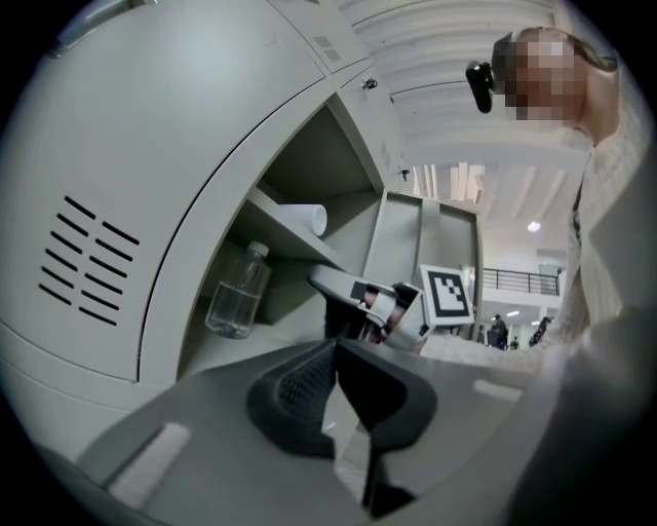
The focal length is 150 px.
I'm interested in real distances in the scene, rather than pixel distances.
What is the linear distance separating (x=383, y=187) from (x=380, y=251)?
0.553 ft

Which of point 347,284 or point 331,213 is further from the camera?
point 331,213

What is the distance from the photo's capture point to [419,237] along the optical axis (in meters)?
0.306

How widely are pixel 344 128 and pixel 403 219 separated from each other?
23.1cm

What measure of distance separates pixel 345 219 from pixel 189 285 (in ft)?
1.255

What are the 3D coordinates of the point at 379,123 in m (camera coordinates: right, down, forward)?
(0.127, -0.365, 0.314)

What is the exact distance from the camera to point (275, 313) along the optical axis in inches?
16.42

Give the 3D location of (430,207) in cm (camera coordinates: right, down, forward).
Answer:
(23.6, -13.3, 31.8)

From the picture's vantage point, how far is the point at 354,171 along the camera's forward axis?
0.347m

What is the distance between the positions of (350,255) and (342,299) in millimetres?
218

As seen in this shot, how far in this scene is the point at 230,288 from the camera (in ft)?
0.738

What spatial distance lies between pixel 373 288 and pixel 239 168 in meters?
0.160

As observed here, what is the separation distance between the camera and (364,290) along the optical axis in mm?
143

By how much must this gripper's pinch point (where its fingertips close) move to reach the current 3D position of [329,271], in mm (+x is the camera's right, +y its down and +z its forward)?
(-10, -45, 39)

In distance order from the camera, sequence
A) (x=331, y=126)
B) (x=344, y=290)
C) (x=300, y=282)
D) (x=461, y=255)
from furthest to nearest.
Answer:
(x=300, y=282), (x=461, y=255), (x=331, y=126), (x=344, y=290)

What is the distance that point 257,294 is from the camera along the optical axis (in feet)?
0.831

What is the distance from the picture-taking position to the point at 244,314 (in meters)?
0.235

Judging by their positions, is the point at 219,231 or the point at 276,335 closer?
the point at 219,231

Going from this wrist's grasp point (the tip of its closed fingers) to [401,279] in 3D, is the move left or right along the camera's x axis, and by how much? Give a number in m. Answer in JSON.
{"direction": "right", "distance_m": 0.133}

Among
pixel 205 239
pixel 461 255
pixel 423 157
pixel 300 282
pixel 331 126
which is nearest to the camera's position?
pixel 205 239

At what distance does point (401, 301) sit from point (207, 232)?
7.05 inches

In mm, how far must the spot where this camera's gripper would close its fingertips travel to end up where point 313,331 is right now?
244

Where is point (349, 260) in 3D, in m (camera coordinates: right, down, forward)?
(0.043, -0.006, 0.352)

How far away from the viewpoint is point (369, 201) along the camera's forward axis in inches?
15.36

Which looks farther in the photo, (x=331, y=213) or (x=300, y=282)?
(x=331, y=213)

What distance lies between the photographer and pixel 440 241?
0.303 m

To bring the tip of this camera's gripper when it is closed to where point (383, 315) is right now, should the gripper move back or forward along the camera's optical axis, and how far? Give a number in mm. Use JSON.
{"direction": "forward", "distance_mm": 32}
